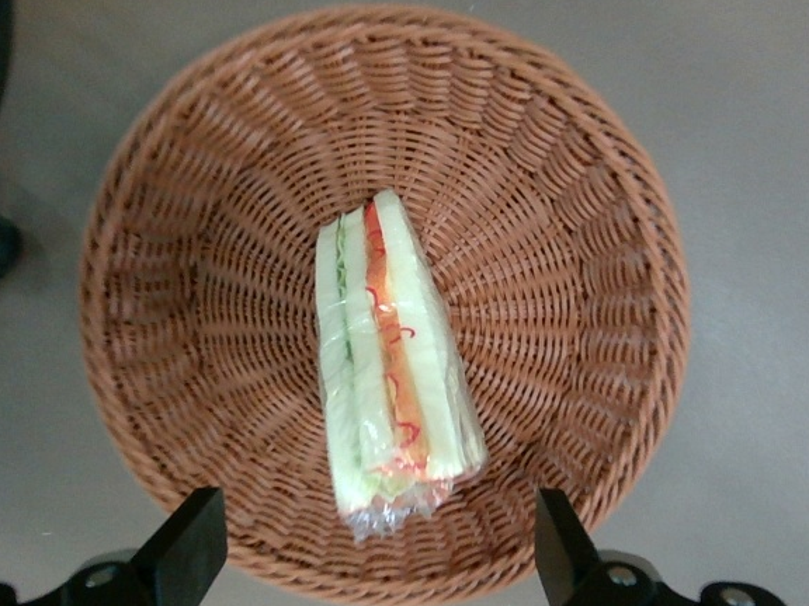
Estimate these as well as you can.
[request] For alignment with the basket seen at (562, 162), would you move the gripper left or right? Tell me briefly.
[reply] My answer: right.
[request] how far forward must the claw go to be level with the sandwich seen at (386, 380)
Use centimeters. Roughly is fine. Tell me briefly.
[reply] Roughly 5 centimeters.
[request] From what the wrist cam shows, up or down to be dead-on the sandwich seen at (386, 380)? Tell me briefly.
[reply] Up, in its own frame.
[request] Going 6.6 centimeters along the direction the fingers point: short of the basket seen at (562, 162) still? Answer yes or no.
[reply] Yes.
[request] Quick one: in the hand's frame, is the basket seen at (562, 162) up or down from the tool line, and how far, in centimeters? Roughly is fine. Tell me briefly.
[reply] Move 11 centimeters up.
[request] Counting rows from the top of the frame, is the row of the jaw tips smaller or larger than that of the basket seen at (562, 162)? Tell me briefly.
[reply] The row number is larger for the jaw tips.
